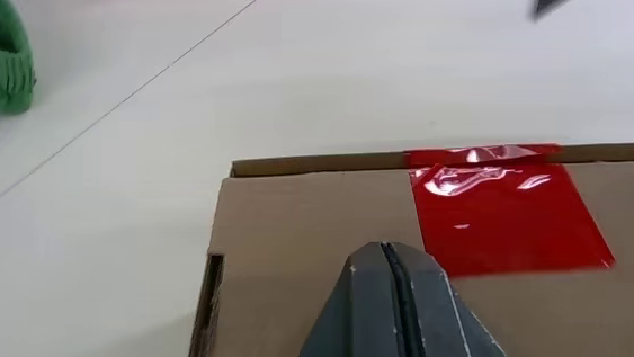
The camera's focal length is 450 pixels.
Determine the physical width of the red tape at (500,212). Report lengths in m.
0.044 meters
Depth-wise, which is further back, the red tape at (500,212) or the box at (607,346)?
the red tape
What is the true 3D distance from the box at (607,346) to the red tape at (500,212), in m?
0.040 meters
